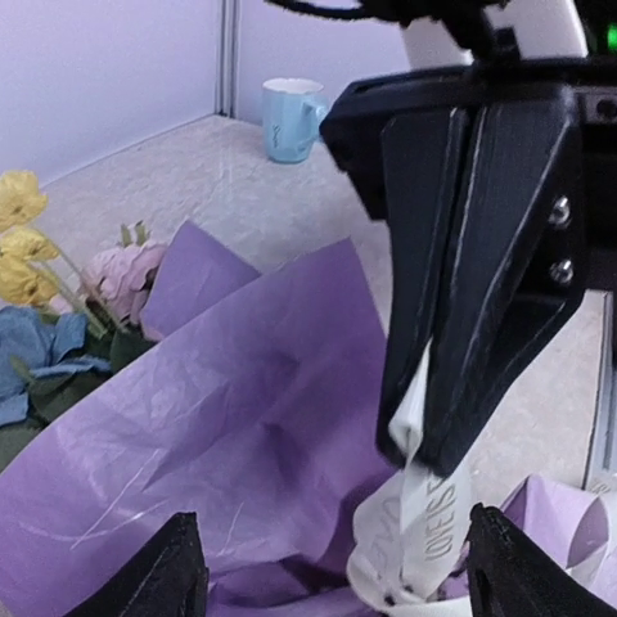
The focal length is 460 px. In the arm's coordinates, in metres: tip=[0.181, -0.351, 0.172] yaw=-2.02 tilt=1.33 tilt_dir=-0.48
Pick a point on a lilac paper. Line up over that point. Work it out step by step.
Lilac paper: pixel (239, 424)
Where the gripper would land: (310, 612)
Offset right in the picture ≈ -0.032 m
Offset up in the picture ≈ 0.067 m
Picture right, in the arm's axes = (cos(yaw), sin(yaw)) = (cos(-2.02), sin(-2.02)) = (-0.434, -0.901)
Picture up, in the arm's axes = (-sin(yaw), cos(yaw)) = (0.901, -0.434)
Move = offset right × picture right + offset up × picture up = -0.032 × (-0.434, -0.901) + 0.067 × (0.901, -0.434) = (0.074, 0.000) m
Goal = tip + move = (0.181, -0.351) + (0.074, 0.000) = (0.255, -0.351) m
Distance to move = √(0.074² + 0.000²) = 0.074 m
Lined up before the move (within 0.02 m)? 0.074 ≥ 0.02, so no
